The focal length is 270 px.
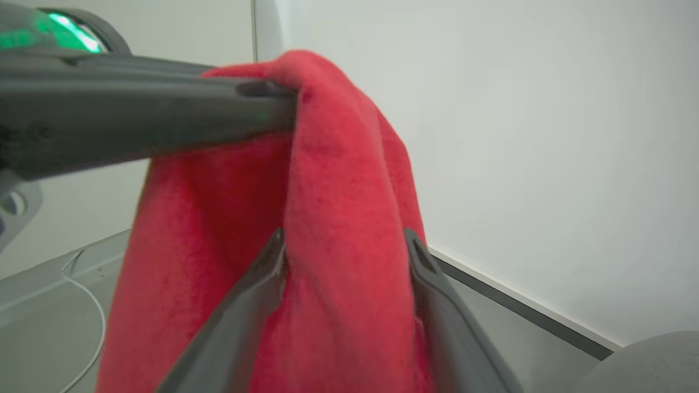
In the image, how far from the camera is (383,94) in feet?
2.37

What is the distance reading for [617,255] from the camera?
1.717 ft

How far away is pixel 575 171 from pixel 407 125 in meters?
0.39

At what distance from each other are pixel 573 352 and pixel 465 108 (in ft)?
1.99

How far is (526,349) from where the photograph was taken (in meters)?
0.58

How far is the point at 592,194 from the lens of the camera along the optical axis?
0.51 meters

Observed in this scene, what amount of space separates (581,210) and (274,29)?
1.01 m

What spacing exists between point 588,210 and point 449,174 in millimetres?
301

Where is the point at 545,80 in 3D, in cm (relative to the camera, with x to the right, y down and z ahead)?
(37.3, -25.9, 49.0)

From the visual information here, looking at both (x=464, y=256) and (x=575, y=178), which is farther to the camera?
(x=464, y=256)

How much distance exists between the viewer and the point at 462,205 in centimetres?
70.7

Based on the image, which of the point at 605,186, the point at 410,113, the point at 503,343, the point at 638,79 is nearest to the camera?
the point at 638,79

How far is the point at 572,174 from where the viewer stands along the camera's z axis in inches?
20.60

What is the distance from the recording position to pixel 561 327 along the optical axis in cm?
63.0

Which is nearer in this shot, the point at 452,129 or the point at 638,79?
the point at 638,79

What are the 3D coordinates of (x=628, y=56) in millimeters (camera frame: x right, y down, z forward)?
(459, -263, 403)

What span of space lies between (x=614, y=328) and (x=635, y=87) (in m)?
0.52

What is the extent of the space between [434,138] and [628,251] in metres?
0.47

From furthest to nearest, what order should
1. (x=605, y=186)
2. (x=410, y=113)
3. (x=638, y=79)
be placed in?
1. (x=410, y=113)
2. (x=605, y=186)
3. (x=638, y=79)

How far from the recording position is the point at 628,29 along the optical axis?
15.30 inches

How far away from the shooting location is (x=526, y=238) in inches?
24.95

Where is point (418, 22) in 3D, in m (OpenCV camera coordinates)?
(0.157, -0.440, 0.593)

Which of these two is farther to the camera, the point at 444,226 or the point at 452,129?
the point at 444,226
